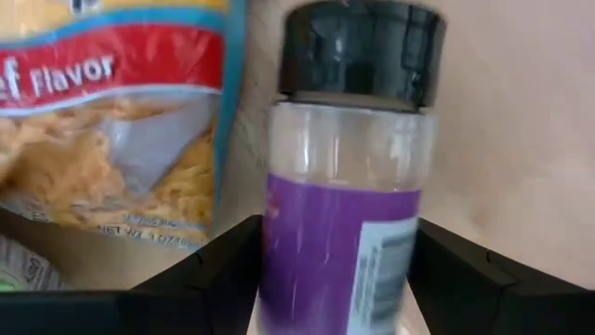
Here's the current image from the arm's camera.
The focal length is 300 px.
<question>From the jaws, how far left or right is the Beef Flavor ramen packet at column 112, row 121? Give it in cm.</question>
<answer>6.3 cm left, roughly.</answer>
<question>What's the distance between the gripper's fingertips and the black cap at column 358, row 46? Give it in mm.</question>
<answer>About 66 mm straight-line.</answer>
